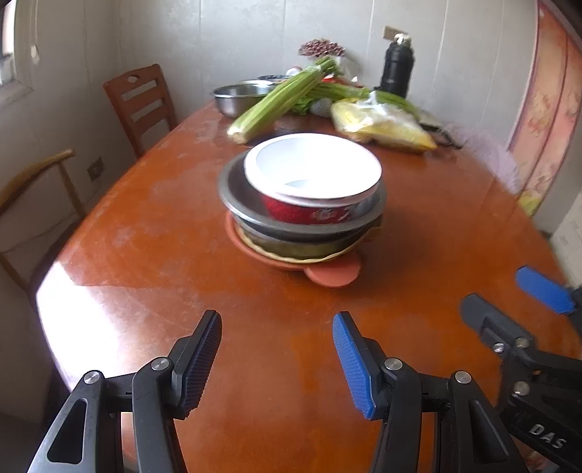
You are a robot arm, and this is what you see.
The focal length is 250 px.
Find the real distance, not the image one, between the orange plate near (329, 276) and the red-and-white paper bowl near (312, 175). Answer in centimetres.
10.9
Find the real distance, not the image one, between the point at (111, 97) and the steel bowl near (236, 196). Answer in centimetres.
95.8
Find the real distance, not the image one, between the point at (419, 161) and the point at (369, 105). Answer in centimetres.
16.1
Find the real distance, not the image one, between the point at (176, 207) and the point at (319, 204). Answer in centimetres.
19.5
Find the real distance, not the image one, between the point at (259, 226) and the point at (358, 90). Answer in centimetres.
56.4
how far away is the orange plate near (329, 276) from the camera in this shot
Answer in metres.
0.186
